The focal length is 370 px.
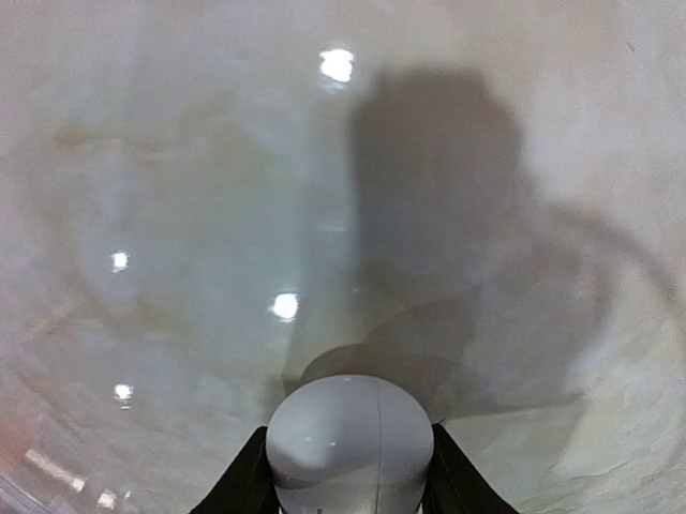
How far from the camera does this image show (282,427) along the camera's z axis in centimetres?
7.2

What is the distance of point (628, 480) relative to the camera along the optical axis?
111 mm

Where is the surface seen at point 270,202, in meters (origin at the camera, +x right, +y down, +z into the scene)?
(-0.017, -0.012, 0.082)

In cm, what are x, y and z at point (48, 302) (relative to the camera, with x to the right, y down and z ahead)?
(-11.0, 1.7, 10.4)

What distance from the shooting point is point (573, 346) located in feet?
0.289

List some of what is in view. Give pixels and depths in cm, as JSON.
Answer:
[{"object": "white case", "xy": [347, 428], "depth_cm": 6.8}]

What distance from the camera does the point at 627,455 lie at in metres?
0.104

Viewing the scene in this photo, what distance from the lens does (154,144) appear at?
0.080 meters

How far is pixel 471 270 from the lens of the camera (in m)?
0.083

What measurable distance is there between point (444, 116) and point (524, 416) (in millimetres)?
92

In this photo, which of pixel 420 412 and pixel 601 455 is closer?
pixel 420 412

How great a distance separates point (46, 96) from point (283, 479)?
123 mm

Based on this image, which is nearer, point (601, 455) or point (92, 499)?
point (601, 455)

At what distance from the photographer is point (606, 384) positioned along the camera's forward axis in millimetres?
92

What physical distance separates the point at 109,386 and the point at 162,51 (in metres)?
0.118

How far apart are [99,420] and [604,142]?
20.5cm

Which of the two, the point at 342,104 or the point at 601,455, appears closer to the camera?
the point at 342,104

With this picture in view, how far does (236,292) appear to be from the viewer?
0.092 metres
